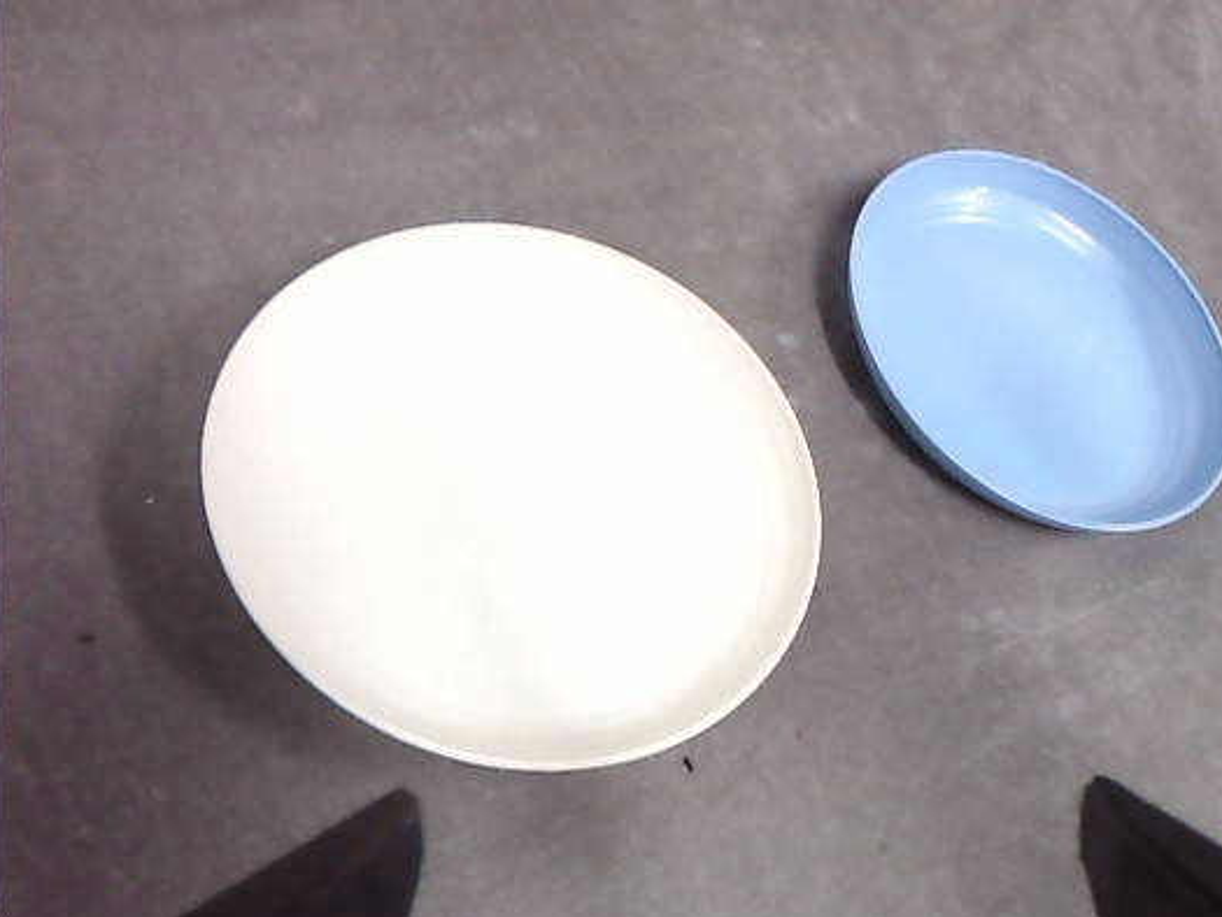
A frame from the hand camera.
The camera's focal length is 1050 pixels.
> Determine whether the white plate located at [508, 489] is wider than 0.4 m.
Nope.
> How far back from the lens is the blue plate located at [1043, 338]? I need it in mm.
Roughly 505 mm.
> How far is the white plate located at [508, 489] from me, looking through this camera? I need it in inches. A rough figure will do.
Roughly 15 in.
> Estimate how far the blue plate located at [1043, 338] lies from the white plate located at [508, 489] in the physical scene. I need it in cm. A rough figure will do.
Roughly 27 cm.
